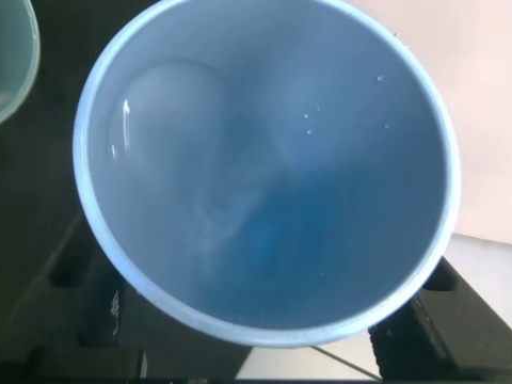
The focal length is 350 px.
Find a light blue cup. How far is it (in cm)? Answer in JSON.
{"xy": [269, 170], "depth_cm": 13.1}
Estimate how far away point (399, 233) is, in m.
0.085
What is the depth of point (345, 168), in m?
0.111
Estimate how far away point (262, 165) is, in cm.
13.1
